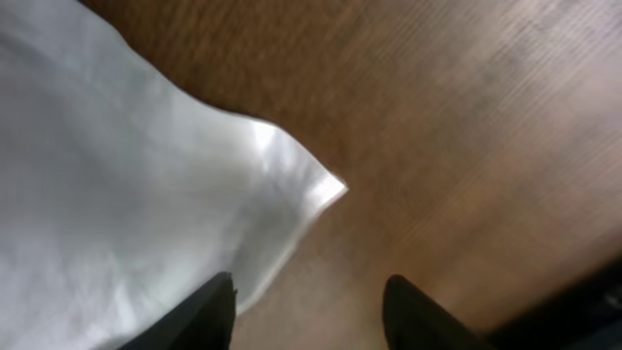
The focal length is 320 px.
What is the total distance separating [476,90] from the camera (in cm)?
10.2

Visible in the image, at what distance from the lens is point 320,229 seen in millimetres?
133

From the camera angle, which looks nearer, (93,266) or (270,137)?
(270,137)

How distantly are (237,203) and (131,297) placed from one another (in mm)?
84

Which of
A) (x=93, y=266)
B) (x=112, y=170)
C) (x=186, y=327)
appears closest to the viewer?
(x=186, y=327)

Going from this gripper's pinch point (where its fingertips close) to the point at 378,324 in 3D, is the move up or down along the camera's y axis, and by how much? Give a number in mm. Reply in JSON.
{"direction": "down", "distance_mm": 45}

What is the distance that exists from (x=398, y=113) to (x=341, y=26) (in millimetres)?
34

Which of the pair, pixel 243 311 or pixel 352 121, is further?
pixel 243 311

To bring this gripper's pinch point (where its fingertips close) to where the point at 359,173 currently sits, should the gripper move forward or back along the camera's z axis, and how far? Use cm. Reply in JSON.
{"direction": "forward", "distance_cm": 2.4}

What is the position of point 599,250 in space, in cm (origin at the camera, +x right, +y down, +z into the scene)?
(12.9, 3.4, 13.8)

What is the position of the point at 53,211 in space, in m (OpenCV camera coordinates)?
(-0.104, 0.015, 0.128)

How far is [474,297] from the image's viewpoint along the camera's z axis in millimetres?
155

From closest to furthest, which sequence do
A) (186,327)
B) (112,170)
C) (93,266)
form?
(186,327) → (112,170) → (93,266)

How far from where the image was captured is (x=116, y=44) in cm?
9.5

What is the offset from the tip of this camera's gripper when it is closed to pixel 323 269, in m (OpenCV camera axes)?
(0.007, 0.009, 0.050)

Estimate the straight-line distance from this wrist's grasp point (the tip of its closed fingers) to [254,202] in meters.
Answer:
0.044

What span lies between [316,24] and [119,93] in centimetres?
6.8

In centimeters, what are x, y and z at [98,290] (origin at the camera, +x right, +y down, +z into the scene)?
(-10.2, 5.7, 15.3)

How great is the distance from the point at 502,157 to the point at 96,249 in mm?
171

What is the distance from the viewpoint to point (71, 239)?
0.444 feet

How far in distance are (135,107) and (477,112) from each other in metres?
0.115

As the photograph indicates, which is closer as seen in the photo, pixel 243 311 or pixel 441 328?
pixel 441 328

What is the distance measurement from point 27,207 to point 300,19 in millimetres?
131

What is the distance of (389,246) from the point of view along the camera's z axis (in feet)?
0.451

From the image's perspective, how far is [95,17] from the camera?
91 millimetres

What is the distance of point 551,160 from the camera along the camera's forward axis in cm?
11.5

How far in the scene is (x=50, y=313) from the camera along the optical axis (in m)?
0.162
